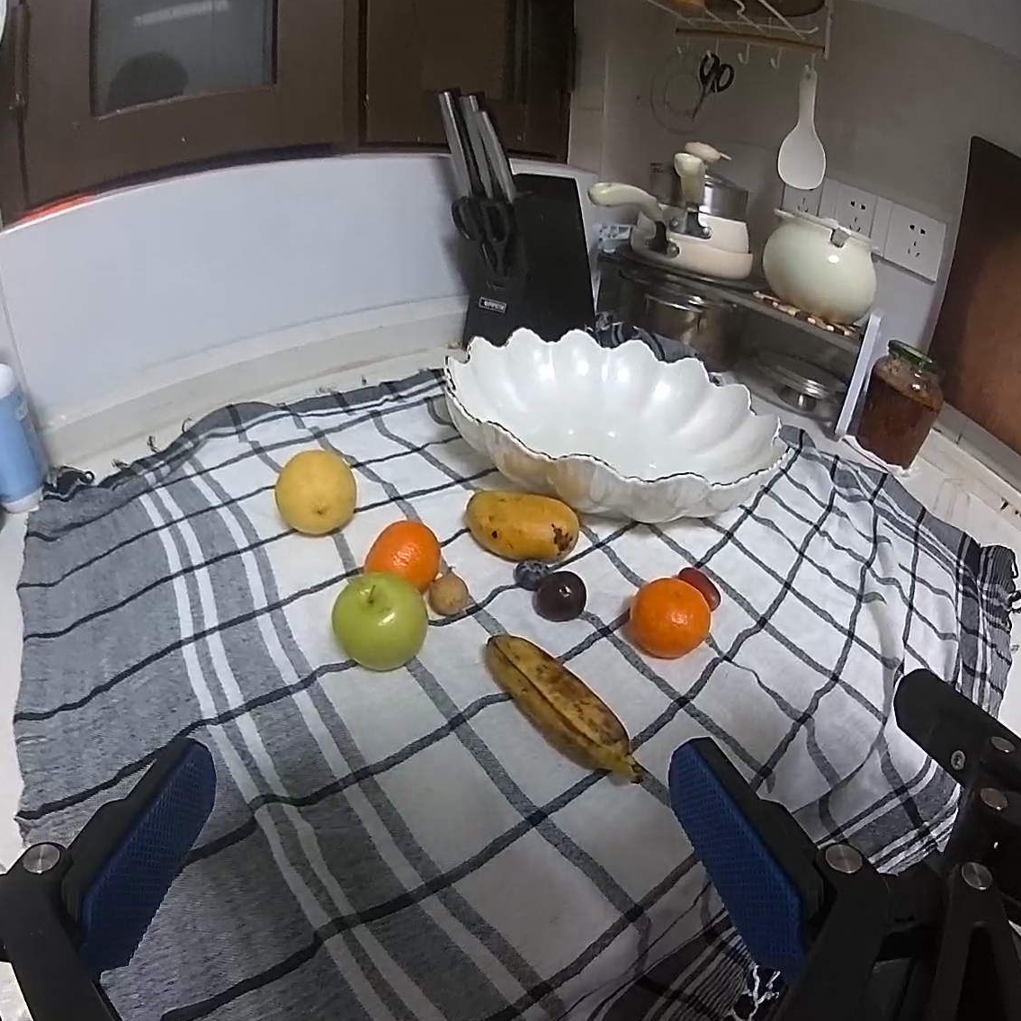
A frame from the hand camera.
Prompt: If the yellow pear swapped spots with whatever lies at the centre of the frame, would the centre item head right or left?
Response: Left

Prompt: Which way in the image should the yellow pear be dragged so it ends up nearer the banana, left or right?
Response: Right

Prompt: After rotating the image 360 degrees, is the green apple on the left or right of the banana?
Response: Left

